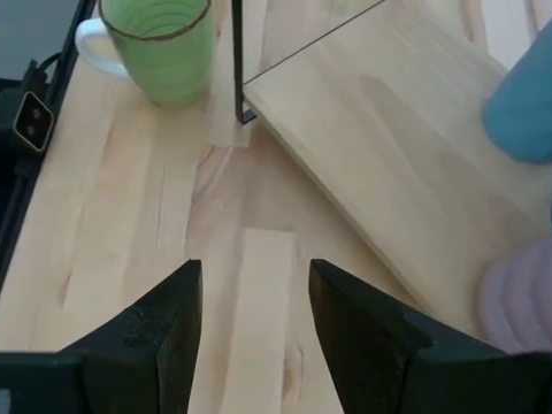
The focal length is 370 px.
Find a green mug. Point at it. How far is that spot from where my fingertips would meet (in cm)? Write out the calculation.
Where the fingertips would meet: pixel (261, 272), depth ≈ 10.9 cm
Green mug: pixel (165, 52), depth ≈ 28.6 cm
Ahead = object depth - fingertip depth = 28.6 - 10.9 = 17.7 cm
Right of the fingertips ≈ -5.7 cm
Down from the fingertips ≈ -13.9 cm
Distance = √(ahead² + right² + down²) = √(17.7² + (-5.7)² + (-13.9)²) = 23.2 cm
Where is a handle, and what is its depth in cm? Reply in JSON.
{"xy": [91, 29], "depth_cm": 30.0}
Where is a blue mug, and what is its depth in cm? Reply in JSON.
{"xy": [541, 107], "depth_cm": 24.5}
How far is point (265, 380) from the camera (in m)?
0.281
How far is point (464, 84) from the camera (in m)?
0.313
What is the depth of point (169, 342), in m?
0.066
